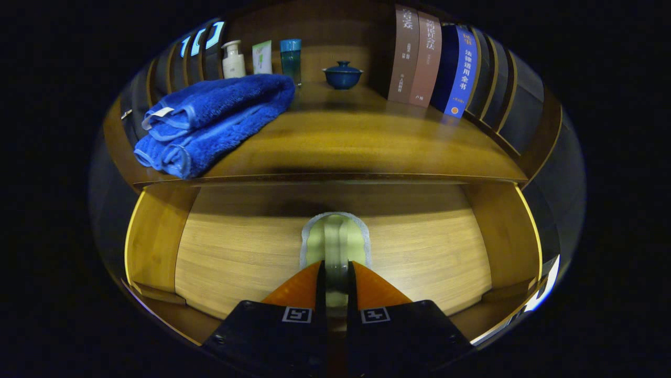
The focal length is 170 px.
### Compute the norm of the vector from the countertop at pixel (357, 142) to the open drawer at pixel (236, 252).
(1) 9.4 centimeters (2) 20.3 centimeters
2

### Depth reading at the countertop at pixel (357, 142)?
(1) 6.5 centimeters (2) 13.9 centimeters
2

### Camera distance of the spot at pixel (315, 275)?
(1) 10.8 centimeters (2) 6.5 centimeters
1

